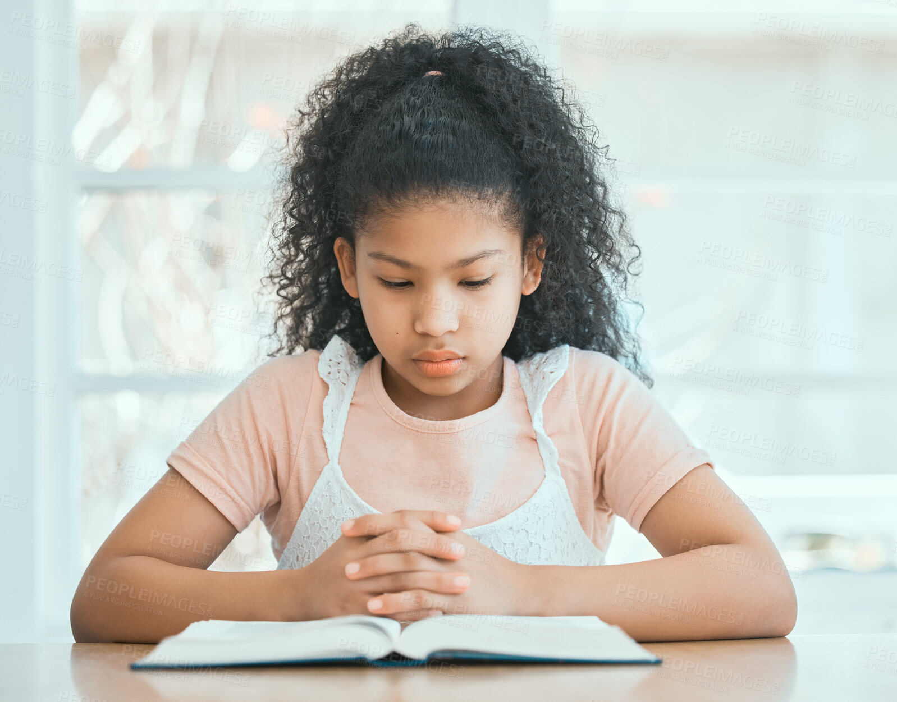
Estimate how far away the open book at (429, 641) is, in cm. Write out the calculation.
Edge pixels: (136, 661), (653, 654)
Actual span ≈ 31.8 cm
Span in the image = sqrt((653 - 136)^2 + (661 - 654)^2) = 517 px
Focal length ≈ 2240 px
Distance from the camera = focal length * actual span / span in the image = 2240 * 31.8 / 517 = 137.8 cm
